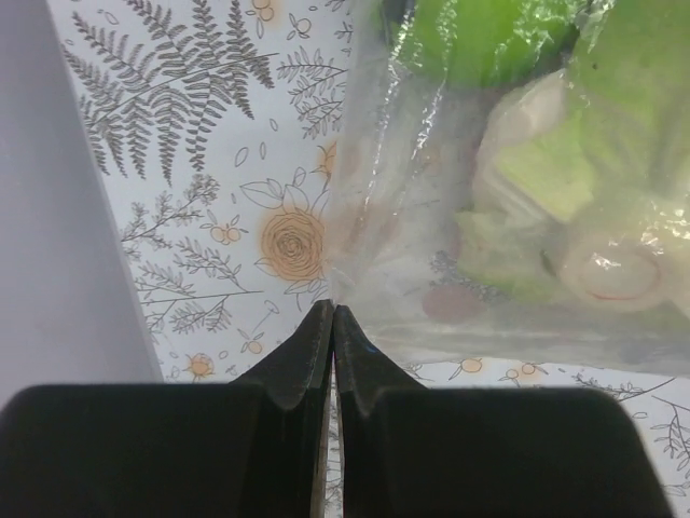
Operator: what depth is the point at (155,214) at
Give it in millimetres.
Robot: 259 mm
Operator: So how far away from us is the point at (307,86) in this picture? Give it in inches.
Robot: 8.3 in
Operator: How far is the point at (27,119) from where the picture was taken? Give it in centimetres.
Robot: 25.4 cm
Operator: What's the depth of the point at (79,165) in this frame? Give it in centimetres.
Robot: 26.2 cm
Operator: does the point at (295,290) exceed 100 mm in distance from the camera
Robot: yes
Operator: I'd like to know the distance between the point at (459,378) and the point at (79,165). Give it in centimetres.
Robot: 26.6 cm
